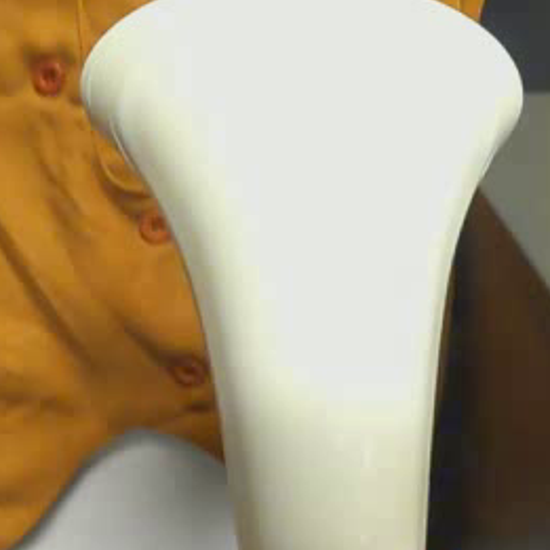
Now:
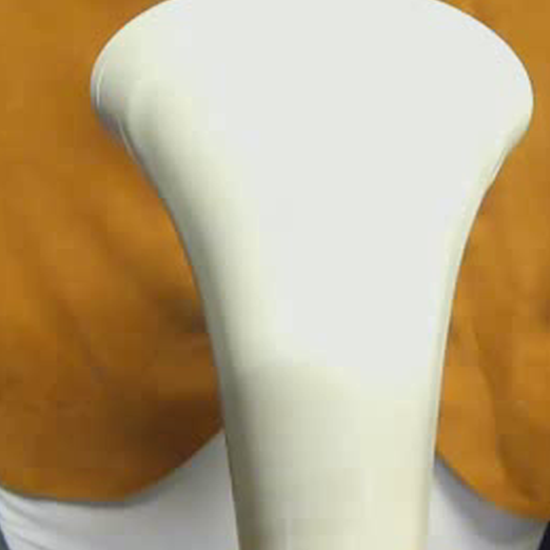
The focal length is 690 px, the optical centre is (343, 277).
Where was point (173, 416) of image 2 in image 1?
[21, 479]
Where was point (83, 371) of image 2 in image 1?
out of view
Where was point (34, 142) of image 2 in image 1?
out of view
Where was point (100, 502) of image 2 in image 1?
out of view
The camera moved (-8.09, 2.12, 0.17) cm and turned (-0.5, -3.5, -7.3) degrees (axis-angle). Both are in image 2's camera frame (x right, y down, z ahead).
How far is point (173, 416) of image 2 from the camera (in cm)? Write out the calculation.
Match in image 1: (21, 479)
Lens distortion: too large to triangulate
Depth by eye: about 32.7 cm
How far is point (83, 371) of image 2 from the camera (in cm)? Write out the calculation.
Match in image 1: out of view, so can't triangulate
Depth by eye: about 31.6 cm
